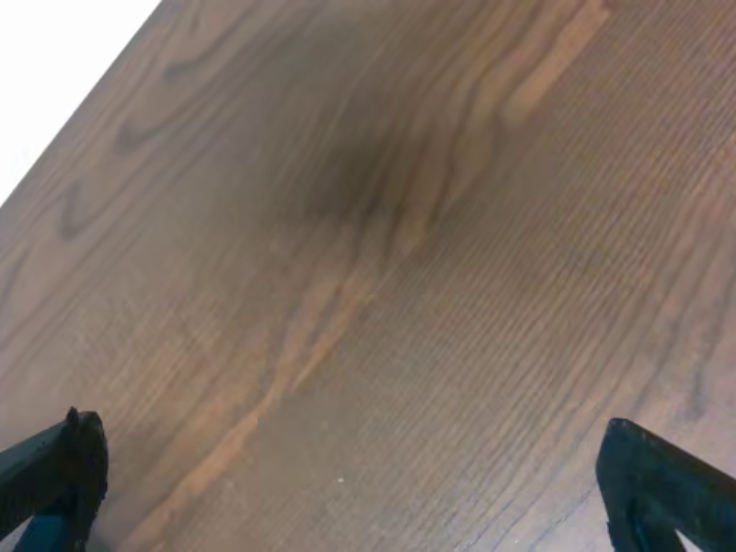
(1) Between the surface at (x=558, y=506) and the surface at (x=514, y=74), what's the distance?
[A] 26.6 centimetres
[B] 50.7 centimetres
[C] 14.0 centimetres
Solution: A
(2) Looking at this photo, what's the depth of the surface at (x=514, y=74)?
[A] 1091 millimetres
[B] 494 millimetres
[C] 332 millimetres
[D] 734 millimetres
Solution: C
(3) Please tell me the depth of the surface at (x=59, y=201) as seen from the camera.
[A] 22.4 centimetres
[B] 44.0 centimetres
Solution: B
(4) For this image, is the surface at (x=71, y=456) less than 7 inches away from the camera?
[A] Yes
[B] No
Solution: A
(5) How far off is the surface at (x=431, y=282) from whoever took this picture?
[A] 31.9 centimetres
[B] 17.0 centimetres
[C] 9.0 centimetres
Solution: A
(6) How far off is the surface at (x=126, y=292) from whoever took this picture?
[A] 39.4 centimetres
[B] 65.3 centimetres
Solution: A
